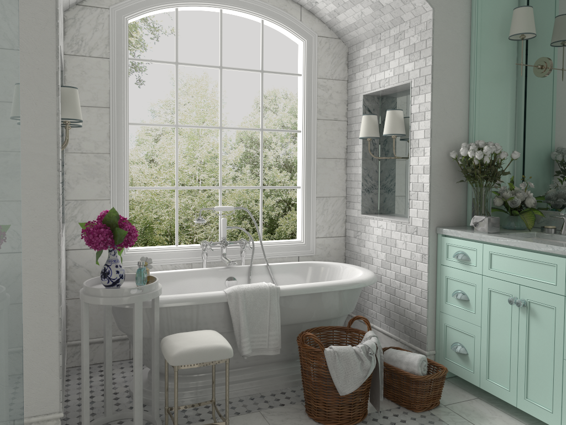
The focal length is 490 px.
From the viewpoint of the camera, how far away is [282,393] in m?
3.41

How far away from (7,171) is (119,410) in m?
2.44

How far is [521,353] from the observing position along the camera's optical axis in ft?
9.77

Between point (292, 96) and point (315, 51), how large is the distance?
5.51 m

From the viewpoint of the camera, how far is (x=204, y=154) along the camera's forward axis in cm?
936

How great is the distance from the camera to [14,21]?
4.58 feet

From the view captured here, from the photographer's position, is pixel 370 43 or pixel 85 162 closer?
pixel 85 162

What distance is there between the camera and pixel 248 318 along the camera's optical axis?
3177 millimetres

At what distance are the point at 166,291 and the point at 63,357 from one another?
0.97 metres

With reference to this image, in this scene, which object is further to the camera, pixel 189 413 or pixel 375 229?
pixel 375 229

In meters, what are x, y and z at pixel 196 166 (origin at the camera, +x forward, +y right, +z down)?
(9.31, -1.64, -0.49)

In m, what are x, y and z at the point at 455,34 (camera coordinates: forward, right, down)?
(3.67, 1.29, -1.18)

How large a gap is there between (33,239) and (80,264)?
1.28 m

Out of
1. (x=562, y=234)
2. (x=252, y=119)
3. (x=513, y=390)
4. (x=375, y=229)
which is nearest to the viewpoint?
(x=513, y=390)

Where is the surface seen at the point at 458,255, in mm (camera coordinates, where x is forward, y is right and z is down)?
(3420, 1225, 447)

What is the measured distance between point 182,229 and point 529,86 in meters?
6.85

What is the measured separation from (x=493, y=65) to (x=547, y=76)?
0.38 m

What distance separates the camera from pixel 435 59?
360 cm

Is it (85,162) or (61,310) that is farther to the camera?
(85,162)

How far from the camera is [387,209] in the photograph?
14.5 ft

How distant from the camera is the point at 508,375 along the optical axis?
3077 millimetres

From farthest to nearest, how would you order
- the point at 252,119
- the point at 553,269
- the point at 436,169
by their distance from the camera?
the point at 252,119 > the point at 436,169 > the point at 553,269

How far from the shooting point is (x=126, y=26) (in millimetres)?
3901
